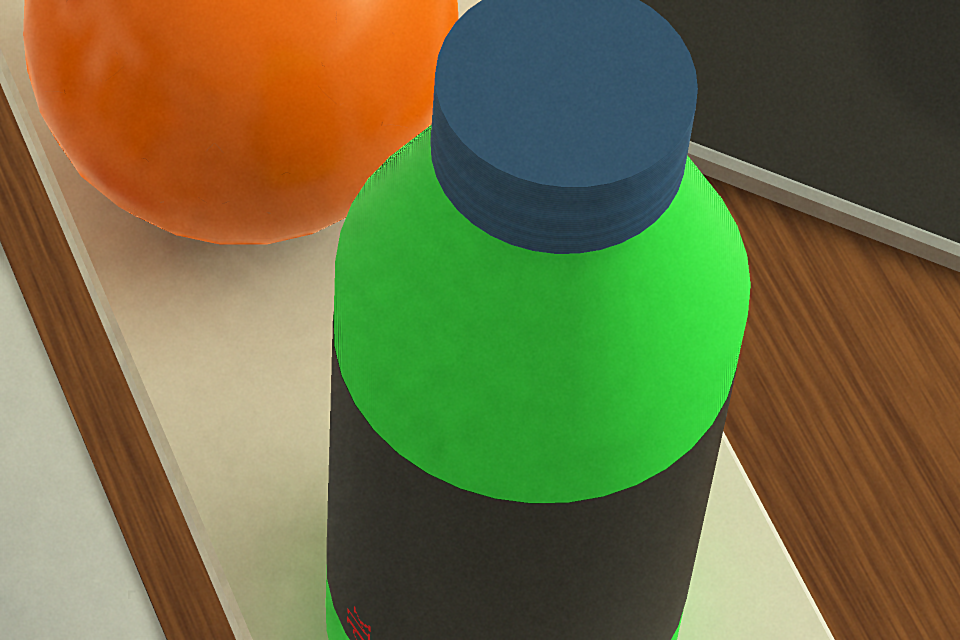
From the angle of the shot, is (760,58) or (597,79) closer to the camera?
(597,79)

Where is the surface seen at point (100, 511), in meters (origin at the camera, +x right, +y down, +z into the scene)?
(-0.074, 0.037, 0.632)

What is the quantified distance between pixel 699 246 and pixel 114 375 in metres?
0.28

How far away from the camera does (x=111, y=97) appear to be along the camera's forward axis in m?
0.47

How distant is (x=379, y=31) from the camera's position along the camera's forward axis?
0.47 m

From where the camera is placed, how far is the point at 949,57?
69.4 cm

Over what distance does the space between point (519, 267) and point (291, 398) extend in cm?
12.3

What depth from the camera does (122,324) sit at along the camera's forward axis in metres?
0.50

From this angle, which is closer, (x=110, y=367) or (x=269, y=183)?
(x=269, y=183)

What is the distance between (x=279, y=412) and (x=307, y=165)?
4.2 cm

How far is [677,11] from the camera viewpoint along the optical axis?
0.70 meters

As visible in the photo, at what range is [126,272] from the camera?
50.6 cm

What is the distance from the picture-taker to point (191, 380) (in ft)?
1.62

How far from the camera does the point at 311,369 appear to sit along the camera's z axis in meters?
0.50

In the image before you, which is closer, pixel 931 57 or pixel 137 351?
pixel 137 351

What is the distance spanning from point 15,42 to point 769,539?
0.15m

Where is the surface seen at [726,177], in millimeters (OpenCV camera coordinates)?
(51, -30, 679)

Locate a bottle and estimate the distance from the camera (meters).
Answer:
[533, 342], 0.382 meters
